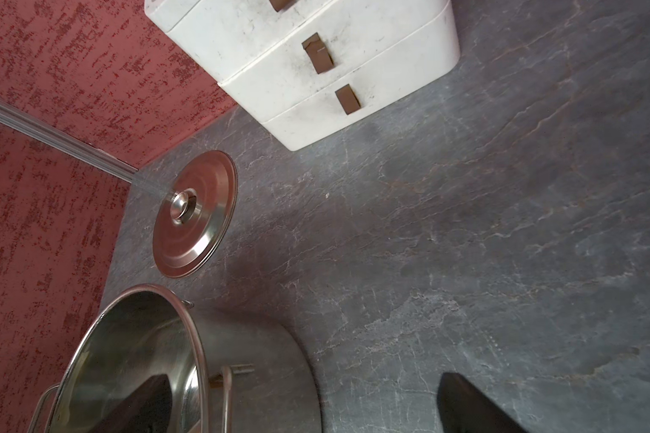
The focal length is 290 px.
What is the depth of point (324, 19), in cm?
29.6
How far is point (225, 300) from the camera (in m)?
0.463
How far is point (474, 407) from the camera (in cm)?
7.6
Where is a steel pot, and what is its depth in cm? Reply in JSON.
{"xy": [144, 339], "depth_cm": 36.4}
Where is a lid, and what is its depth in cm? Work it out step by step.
Location: (195, 211)
Endpoints: (166, 275), (223, 153)
Size in the image = √((223 − 166)² + (275 − 153)²) = 135 px
Actual size ≈ 26.0 cm
Distance = focal length × actual size ÷ size in the image = 290 × 26.0 ÷ 135 = 55.9 cm
